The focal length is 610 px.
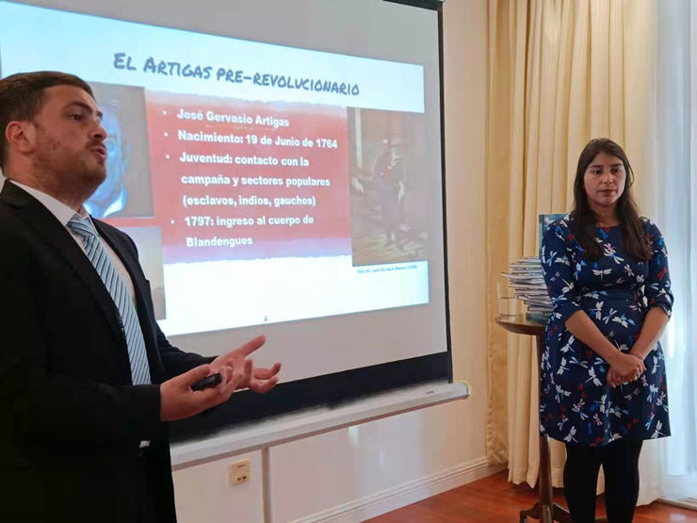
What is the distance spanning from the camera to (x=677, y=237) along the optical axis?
2666mm

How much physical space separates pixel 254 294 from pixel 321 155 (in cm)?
48

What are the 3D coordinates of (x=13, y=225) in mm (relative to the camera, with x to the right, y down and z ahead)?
(-553, -59, 1007)

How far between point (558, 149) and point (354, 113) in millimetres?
1298

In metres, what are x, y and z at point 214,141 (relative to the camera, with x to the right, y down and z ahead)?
(-0.37, -0.33, 1.69)

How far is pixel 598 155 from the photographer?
212cm

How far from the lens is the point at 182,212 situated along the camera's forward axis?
5.41 feet

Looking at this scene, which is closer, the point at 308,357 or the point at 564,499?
the point at 308,357

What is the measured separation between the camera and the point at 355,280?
6.46 feet

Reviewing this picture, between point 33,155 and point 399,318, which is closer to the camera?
point 33,155

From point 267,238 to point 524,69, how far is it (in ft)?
6.08

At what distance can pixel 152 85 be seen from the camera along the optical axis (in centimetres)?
160

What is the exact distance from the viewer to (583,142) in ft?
9.13

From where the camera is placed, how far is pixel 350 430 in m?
2.68

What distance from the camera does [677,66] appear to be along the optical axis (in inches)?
104

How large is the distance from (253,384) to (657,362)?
4.85 ft

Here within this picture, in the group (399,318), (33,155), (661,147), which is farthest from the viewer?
(661,147)

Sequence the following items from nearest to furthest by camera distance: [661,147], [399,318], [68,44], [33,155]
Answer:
[33,155] < [68,44] < [399,318] < [661,147]

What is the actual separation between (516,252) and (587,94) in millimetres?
790

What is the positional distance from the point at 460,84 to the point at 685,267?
52.5 inches

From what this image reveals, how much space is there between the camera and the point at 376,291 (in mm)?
2028

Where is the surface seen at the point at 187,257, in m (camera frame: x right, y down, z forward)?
(-0.43, -0.01, 1.65)

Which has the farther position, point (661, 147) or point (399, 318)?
point (661, 147)
